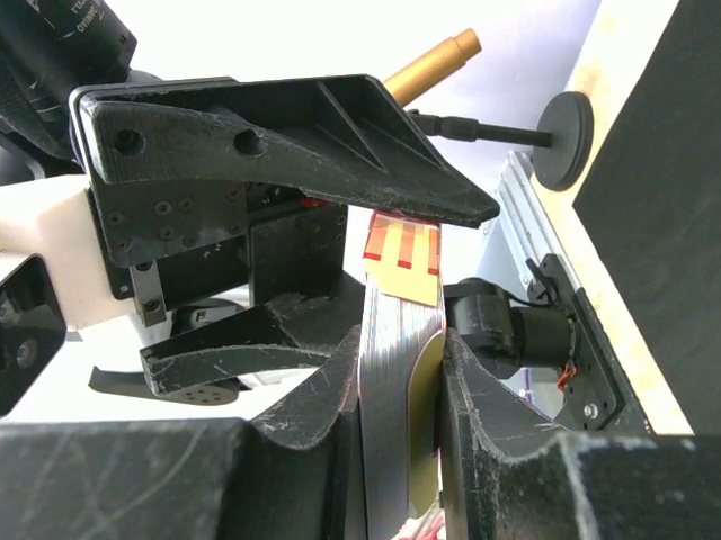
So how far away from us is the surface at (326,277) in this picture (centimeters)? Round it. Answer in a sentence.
Looking through the camera, the surface at (326,277) is about 22 cm away.
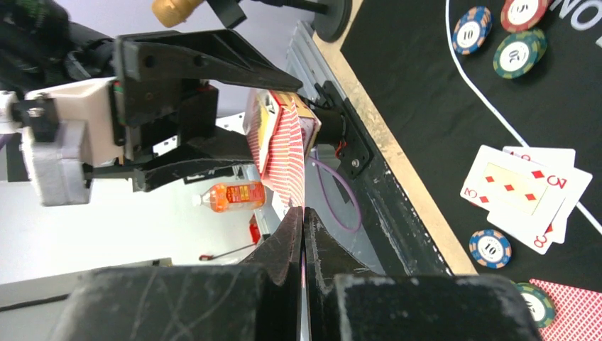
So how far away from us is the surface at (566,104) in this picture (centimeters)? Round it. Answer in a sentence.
Looking through the camera, the surface at (566,104) is about 27 cm away.
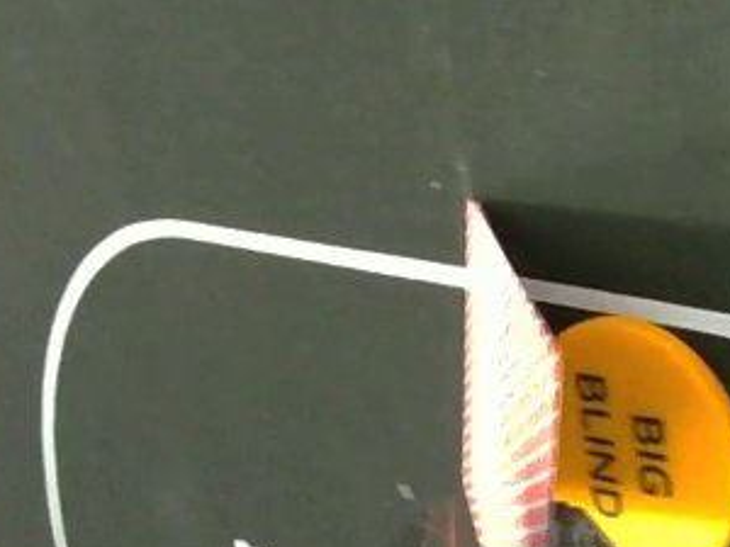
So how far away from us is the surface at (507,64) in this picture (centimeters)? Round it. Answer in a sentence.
Looking through the camera, the surface at (507,64) is about 20 cm away.
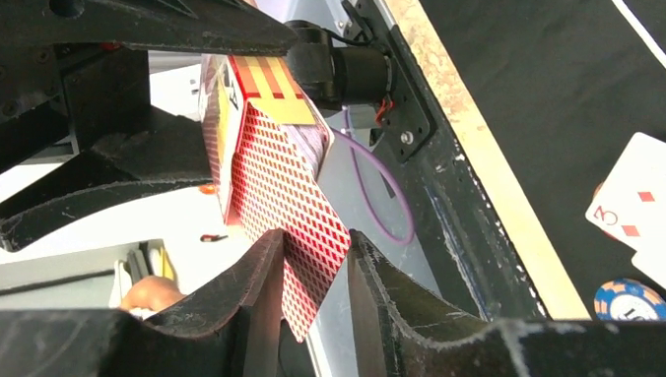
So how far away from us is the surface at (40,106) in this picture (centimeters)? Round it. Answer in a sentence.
Looking through the camera, the surface at (40,106) is about 18 cm away.
